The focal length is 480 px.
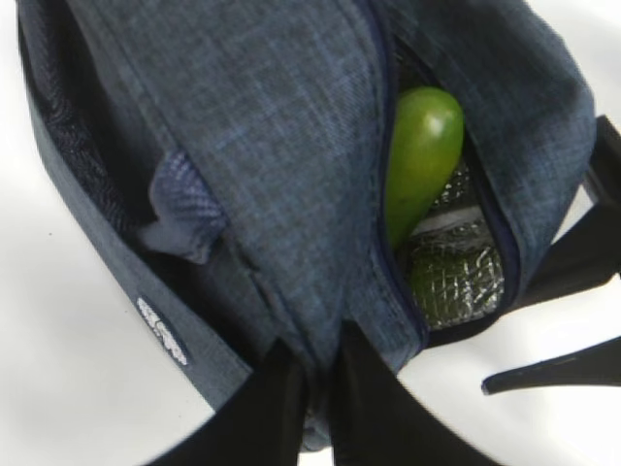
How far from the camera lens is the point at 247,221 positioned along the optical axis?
0.287 feet

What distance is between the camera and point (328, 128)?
9.2 cm

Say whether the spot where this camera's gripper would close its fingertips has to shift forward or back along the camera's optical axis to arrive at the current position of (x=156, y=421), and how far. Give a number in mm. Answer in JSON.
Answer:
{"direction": "forward", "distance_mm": 113}

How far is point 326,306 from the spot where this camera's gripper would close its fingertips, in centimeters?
3.2

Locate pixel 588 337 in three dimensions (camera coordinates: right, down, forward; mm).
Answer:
(141, 61, 245)

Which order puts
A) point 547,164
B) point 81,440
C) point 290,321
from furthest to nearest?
point 81,440, point 547,164, point 290,321

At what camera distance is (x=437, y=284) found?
0.16m

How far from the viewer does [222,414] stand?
2.97 inches

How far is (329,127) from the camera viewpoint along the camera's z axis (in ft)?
0.30

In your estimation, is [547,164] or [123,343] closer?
[547,164]

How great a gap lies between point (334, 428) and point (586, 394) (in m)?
0.20

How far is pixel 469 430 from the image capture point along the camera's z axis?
23.4 centimetres

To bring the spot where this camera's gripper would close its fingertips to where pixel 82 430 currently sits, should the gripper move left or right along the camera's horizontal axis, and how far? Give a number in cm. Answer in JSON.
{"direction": "left", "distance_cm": 11.1}

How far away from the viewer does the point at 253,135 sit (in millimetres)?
89

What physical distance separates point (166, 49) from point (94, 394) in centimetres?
20.3

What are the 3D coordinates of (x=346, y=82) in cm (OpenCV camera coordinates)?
(0.7, -2.6, 9.4)

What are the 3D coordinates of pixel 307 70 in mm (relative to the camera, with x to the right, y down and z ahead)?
(-1, -28, 92)

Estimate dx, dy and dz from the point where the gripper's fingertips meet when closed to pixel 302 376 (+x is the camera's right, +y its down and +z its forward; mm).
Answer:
(-4, -5, -28)

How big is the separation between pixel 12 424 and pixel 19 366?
0.03 m

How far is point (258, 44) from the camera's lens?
9.2cm

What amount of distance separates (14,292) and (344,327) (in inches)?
8.32

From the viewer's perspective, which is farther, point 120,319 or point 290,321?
point 120,319

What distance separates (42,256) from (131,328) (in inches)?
2.45

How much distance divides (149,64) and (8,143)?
8.64 inches

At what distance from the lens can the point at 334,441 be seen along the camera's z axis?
103 millimetres

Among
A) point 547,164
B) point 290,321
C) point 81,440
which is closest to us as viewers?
point 290,321
